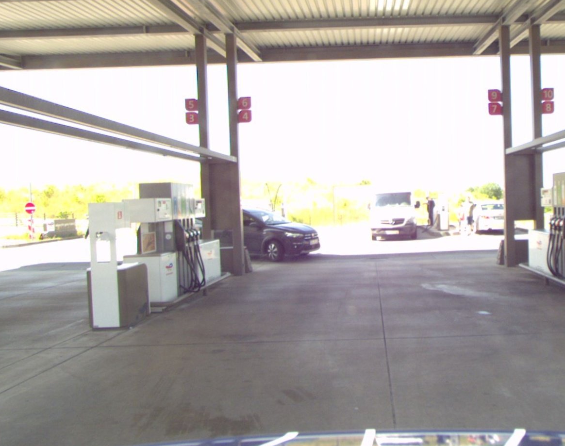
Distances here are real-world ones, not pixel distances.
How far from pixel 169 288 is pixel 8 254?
16366 mm

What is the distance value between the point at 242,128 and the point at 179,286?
4.19m

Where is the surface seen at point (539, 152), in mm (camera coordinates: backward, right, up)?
(-7304, 4719, 1288)

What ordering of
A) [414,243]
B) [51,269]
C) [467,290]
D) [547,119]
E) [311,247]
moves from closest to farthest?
[467,290]
[547,119]
[311,247]
[51,269]
[414,243]

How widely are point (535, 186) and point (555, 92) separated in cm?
215

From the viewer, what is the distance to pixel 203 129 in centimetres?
1052

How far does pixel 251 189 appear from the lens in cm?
5693

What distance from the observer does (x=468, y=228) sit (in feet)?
59.9

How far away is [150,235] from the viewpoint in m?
7.50

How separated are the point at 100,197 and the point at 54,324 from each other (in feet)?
161

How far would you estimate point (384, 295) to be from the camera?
799 centimetres

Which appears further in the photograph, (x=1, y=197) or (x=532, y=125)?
(x=1, y=197)

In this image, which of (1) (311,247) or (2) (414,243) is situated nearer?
(1) (311,247)

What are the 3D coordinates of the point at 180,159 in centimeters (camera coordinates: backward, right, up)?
(-786, -160, 107)

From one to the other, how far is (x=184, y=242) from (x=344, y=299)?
2.88 metres

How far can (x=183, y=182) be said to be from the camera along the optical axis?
198 feet

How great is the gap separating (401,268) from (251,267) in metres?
4.33

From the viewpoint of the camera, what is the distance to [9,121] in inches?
168

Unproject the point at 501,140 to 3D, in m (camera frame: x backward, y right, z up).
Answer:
(-9.31, 5.05, 1.90)

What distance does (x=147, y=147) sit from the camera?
6555 mm

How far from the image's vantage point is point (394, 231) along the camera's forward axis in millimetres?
17724

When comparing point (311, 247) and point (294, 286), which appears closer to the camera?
point (294, 286)

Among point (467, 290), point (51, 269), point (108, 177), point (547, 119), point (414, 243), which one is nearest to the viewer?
point (467, 290)
